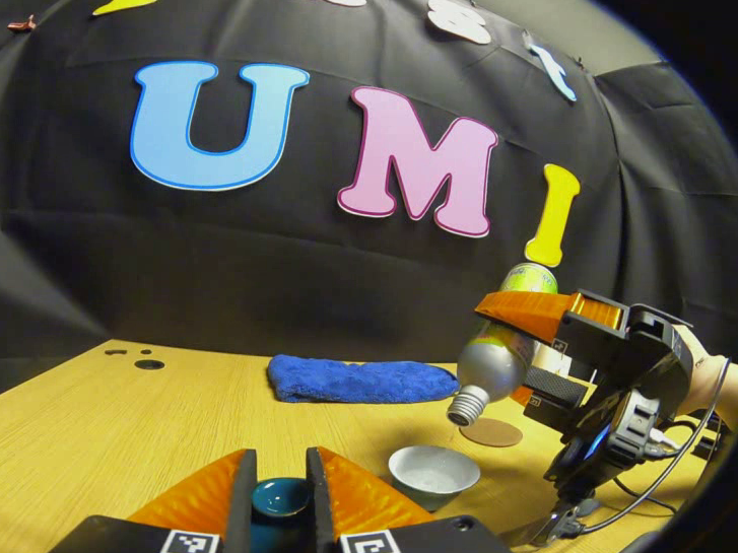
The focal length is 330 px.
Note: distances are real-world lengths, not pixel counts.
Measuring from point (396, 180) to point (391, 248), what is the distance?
0.530 ft

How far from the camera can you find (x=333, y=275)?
0.635m

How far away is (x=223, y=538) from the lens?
53 mm

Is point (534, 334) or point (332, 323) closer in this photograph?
point (534, 334)

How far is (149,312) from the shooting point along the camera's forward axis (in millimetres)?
517

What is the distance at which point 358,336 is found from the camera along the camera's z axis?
0.681 meters

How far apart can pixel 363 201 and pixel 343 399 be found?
41.5 cm

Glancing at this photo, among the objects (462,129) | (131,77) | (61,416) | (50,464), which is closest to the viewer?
(50,464)

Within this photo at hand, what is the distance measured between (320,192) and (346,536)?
1.963 feet

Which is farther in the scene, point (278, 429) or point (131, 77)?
point (131, 77)

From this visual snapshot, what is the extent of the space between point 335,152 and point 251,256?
28.4 centimetres

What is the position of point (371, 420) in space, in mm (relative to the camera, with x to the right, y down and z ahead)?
(13, 227, 413)

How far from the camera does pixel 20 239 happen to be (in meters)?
0.338

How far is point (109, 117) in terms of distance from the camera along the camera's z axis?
0.381m

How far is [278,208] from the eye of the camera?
566mm

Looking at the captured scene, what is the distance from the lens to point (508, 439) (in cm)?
37.1

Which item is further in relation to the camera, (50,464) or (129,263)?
(129,263)

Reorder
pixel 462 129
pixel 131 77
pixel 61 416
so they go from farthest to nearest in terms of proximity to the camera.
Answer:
pixel 462 129 > pixel 131 77 > pixel 61 416

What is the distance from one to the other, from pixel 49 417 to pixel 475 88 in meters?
1.121

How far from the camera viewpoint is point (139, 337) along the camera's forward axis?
52.1 centimetres

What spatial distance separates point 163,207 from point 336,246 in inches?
13.36

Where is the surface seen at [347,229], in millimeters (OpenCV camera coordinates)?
(-39, -104, 626)

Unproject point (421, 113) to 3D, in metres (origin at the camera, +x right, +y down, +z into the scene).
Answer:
(0.145, -0.417, 0.644)
